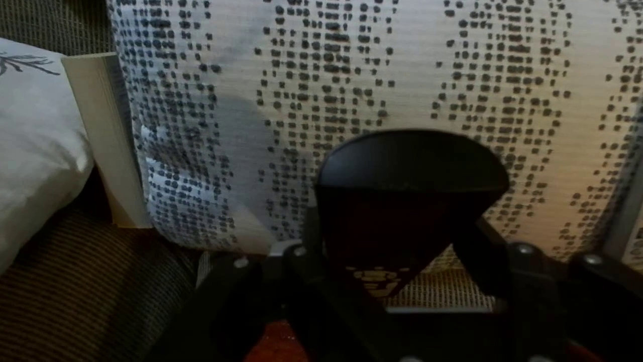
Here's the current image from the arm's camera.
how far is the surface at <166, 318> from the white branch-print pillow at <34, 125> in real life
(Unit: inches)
8.6

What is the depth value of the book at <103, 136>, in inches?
13.3

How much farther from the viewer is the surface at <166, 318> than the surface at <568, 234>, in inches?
3.5

